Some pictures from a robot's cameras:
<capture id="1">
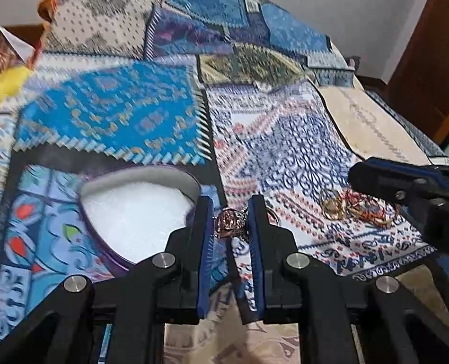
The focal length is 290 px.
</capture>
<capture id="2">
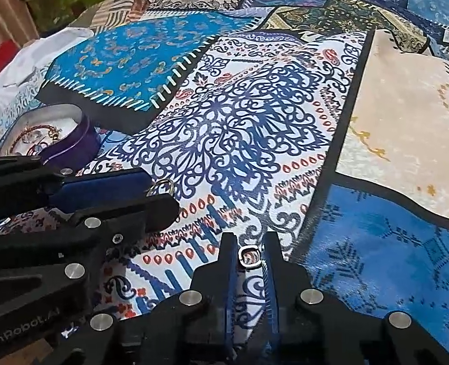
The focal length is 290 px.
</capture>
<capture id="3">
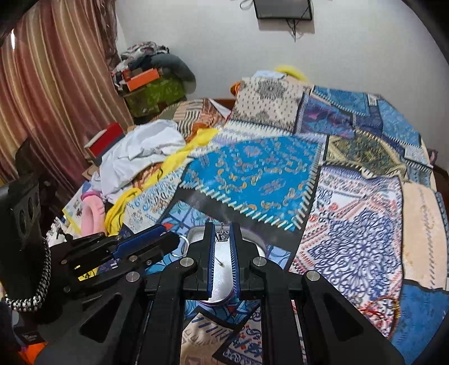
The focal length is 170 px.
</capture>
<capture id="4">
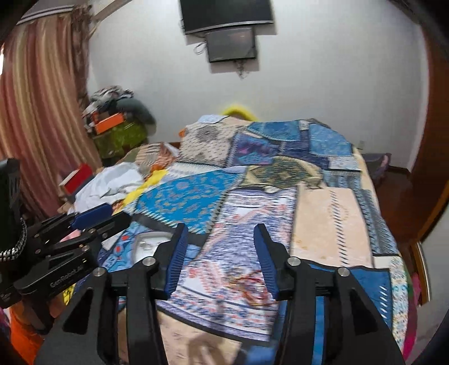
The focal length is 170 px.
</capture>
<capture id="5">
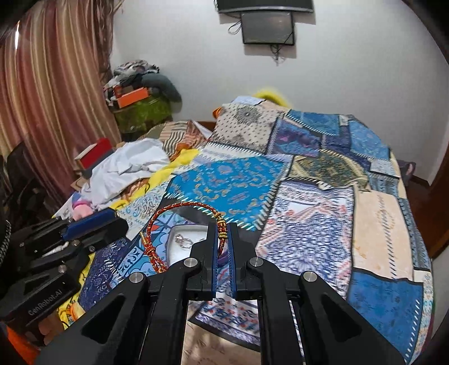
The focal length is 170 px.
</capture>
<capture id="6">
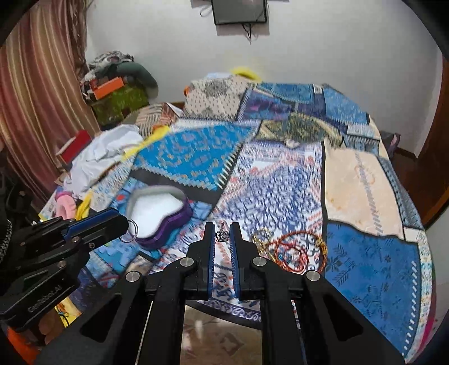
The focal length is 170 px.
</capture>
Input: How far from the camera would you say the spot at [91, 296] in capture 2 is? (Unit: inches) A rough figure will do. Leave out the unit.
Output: 3
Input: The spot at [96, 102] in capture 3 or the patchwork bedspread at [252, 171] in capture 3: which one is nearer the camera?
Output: patchwork bedspread at [252, 171] in capture 3
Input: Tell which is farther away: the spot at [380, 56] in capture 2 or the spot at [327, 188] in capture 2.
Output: spot at [380, 56] in capture 2
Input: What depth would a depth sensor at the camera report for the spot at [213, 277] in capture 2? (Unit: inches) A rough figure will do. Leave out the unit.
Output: 4
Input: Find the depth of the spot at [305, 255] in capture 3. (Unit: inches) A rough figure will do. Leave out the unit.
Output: 7
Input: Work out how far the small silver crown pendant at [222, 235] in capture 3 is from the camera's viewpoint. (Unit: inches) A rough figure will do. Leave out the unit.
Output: 5
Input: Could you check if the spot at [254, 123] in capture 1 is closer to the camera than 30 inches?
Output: yes
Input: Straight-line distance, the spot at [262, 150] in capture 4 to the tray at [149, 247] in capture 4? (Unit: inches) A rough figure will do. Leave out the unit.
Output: 22
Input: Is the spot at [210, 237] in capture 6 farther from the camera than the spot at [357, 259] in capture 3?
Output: no
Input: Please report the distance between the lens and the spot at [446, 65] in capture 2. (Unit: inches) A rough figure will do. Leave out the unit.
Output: 9
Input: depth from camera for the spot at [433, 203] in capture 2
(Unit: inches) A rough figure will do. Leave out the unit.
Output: 5
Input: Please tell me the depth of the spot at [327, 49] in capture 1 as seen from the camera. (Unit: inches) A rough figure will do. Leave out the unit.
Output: 29
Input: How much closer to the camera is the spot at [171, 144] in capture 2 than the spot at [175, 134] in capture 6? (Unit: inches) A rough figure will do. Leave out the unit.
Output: 9
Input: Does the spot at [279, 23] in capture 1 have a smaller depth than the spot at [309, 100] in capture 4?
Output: yes
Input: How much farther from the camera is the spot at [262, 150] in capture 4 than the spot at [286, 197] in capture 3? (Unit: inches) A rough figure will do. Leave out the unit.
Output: 17
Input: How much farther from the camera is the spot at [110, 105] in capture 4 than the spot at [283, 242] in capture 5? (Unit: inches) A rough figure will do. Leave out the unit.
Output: 41
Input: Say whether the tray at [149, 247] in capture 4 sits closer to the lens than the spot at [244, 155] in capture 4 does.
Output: yes
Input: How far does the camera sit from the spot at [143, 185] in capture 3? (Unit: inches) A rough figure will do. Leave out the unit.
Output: 23
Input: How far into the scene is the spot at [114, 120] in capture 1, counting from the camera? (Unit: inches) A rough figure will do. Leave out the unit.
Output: 12
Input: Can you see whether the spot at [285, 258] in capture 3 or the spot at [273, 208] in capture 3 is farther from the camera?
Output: spot at [273, 208] in capture 3
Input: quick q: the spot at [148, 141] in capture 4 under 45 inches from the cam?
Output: no
